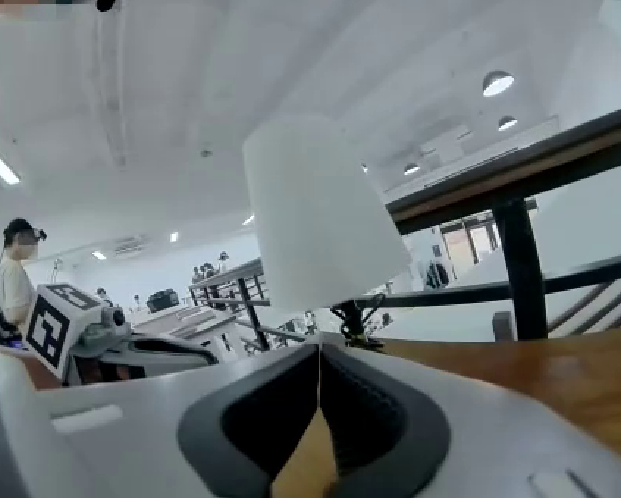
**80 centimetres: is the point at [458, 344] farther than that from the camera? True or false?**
False

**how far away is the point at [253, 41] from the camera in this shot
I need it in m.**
2.142 metres

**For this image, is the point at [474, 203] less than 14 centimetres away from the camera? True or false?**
False

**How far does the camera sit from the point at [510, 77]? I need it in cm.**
182.9 centimetres

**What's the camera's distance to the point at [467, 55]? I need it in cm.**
256.6 centimetres

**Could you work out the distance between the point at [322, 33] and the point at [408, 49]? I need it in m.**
1.501 metres

